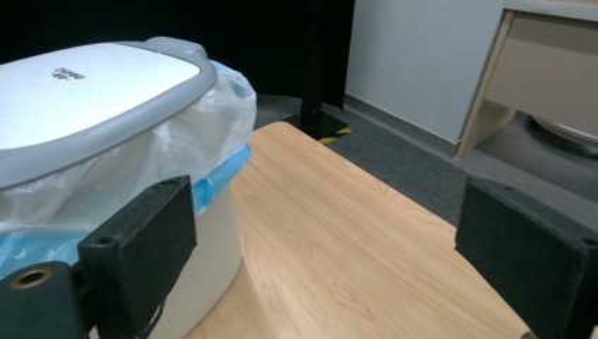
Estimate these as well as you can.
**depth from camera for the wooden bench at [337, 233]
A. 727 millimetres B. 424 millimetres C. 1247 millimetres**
B

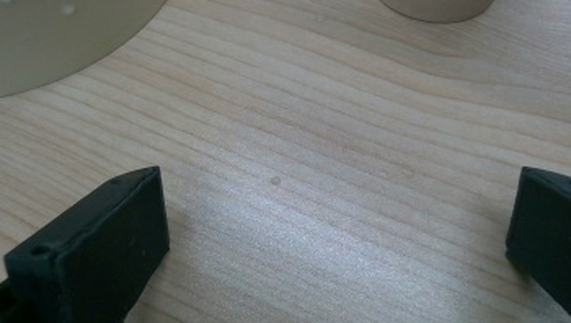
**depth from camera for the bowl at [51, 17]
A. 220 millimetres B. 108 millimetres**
B

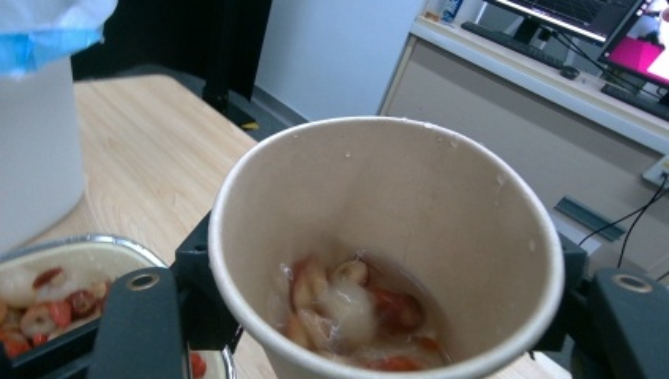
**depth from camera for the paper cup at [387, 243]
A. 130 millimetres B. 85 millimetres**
A

